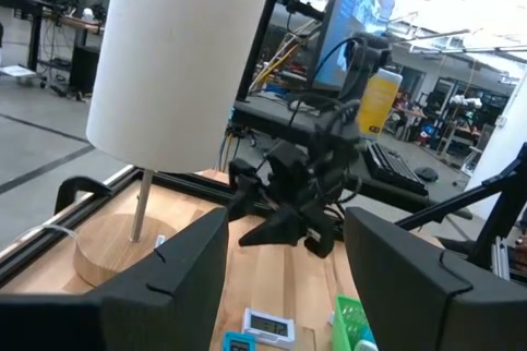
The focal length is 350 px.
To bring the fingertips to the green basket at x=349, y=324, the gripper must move 100 mm to the right, 277 mm down and 234 mm forward.
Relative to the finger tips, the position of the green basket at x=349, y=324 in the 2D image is lower.
